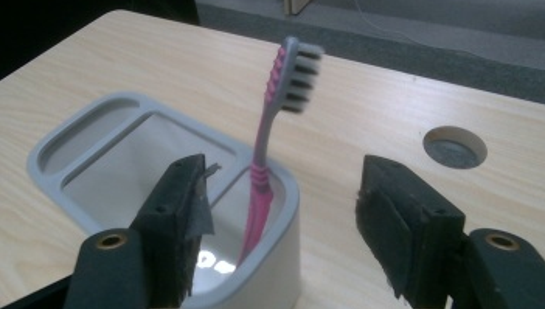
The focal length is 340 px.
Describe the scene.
A pink and grey toothbrush stands in a pale holder with a grey rim on a light wood-look table. Two black gripper jaws are open in the foreground. The table has a round hole on the right, and a dark floor shows behind it.
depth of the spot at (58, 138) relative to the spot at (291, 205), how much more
Roughly 45 mm farther from the camera.
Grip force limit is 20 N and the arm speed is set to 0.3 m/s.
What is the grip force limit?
The grip force limit is 20 N.
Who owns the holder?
The photo can't tell me that.
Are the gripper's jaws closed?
No, there is a wide gap between the jaws.
